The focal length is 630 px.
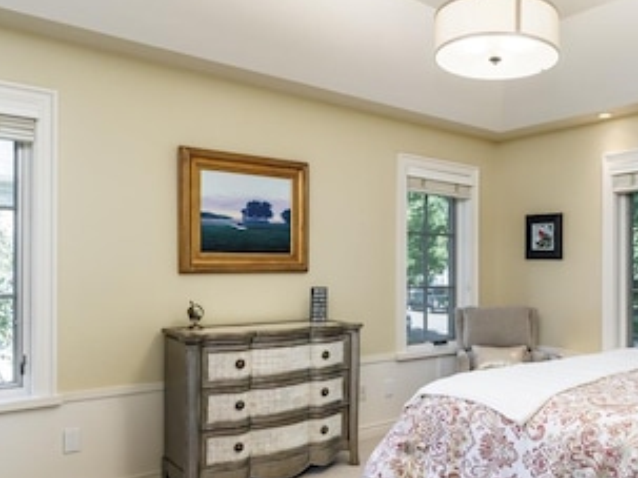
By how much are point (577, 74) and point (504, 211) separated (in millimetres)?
1407

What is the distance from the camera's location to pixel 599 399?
6.52 ft

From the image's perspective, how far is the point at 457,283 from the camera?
5.30 meters

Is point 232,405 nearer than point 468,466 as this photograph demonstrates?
No

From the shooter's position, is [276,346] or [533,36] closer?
[533,36]

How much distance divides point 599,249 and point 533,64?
95.0 inches

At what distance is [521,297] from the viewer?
5117 millimetres

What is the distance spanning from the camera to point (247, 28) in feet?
12.8

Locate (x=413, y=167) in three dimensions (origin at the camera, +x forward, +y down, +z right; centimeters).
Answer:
(496, -56, 78)

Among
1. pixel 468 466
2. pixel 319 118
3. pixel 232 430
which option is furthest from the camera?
pixel 319 118

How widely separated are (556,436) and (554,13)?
1595 millimetres

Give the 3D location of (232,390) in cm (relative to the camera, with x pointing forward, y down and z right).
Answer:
(359, 85, -45)

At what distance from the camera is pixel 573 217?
4705 millimetres

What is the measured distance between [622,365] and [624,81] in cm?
230

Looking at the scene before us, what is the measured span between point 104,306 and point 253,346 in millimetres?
832

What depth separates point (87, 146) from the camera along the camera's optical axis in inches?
146

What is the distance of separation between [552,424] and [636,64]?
3055mm

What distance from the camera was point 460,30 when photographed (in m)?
2.34

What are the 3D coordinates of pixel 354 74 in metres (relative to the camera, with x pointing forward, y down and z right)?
(4.33, -1.10, 0.27)

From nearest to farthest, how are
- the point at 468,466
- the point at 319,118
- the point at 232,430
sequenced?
the point at 468,466 < the point at 232,430 < the point at 319,118

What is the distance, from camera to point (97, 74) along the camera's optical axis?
149 inches

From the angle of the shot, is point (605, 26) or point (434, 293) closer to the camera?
point (605, 26)

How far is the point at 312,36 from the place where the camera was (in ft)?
13.4
